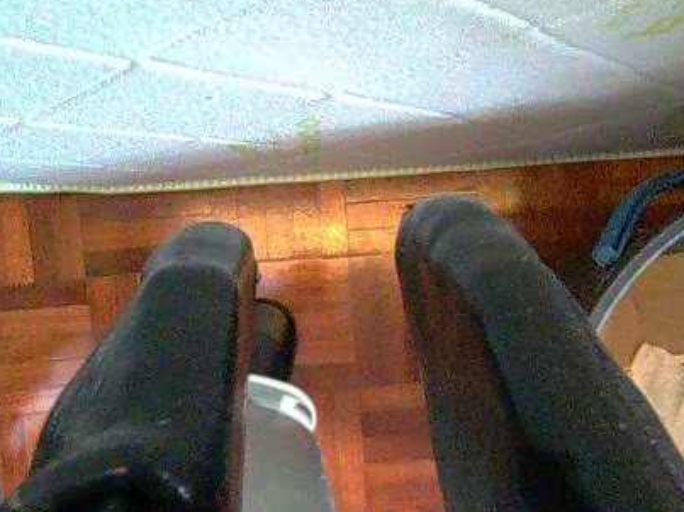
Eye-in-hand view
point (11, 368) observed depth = 25.6 inches
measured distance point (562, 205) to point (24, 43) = 20.8 inches
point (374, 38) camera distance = 11.5 inches
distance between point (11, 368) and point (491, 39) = 21.8 inches
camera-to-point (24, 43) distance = 10.2 inches
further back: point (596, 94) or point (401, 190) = Point (401, 190)
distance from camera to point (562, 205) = 26.4 inches
